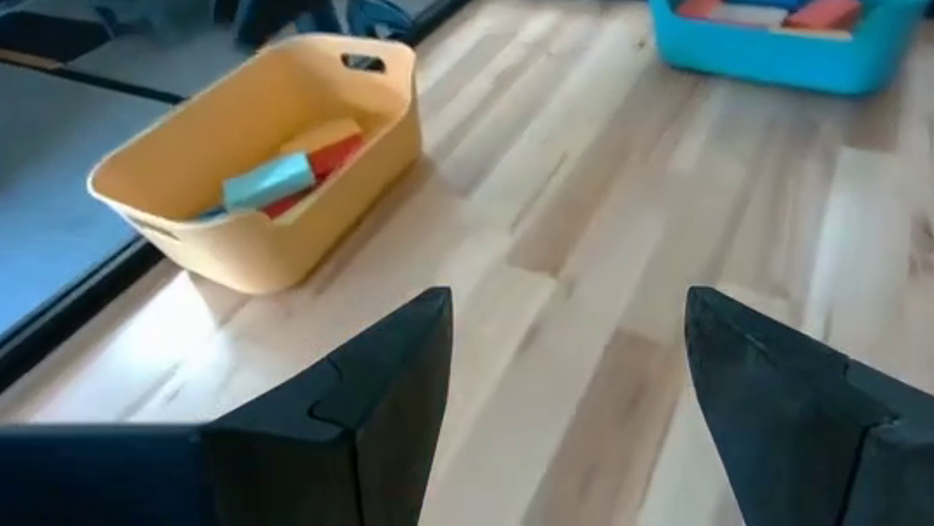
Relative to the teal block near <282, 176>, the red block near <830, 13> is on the right in the image.
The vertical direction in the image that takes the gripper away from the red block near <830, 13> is down.
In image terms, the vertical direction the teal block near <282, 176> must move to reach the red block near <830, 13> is up.
